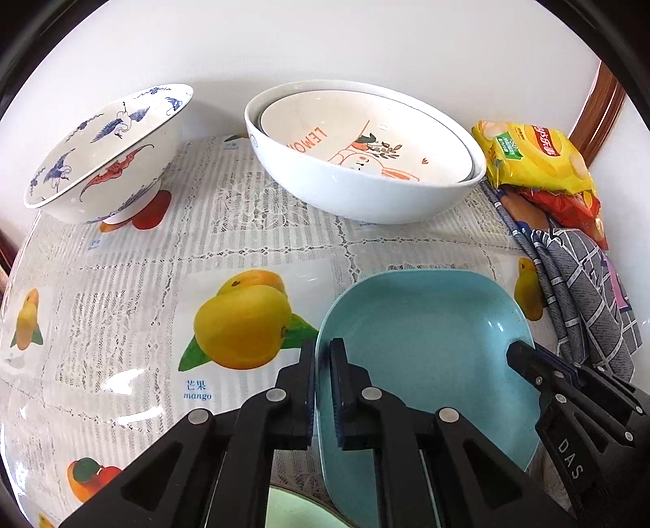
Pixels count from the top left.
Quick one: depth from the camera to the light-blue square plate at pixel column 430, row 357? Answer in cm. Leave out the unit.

13.8

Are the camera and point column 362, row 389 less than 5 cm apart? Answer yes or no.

no

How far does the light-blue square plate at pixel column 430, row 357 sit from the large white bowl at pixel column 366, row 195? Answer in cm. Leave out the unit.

10.3

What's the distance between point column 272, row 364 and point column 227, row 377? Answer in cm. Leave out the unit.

2.6

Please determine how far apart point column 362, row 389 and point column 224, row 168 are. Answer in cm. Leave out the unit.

22.4

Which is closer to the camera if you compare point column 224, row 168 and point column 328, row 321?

point column 328, row 321

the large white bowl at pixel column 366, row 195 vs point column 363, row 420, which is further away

large white bowl at pixel column 366, row 195

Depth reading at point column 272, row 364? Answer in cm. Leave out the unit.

13.0

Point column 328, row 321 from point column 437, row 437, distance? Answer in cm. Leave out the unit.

7.3

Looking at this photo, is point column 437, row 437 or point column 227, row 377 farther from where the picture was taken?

point column 227, row 377

